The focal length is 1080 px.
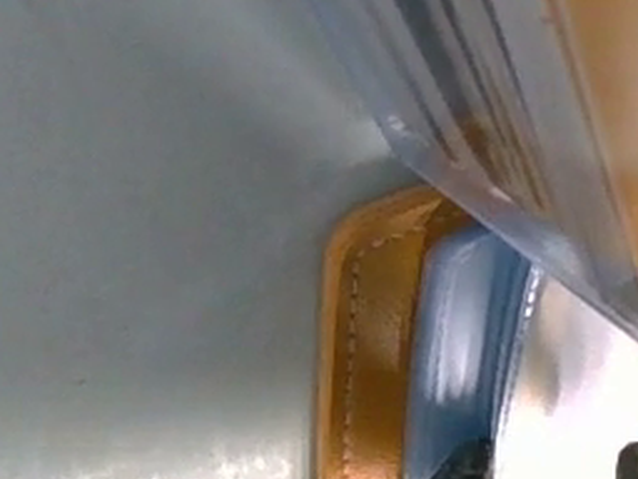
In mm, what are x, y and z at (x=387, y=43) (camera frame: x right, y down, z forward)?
(7, -18, 103)

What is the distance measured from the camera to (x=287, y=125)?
112 mm

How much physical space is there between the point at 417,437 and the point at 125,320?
0.048 m

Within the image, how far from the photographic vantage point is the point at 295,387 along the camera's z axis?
5.18 inches

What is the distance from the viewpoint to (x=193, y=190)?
0.110m

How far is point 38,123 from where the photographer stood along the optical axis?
9.8cm

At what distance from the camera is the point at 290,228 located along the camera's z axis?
0.390ft

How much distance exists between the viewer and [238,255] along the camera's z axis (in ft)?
0.383

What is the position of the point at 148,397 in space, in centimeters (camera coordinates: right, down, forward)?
(-1.7, 1.7, 12.0)

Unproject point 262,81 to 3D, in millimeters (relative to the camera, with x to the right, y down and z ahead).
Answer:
(-5, -15, 108)

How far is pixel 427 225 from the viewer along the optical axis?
0.130 metres

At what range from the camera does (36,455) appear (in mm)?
115

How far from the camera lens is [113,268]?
0.358 feet
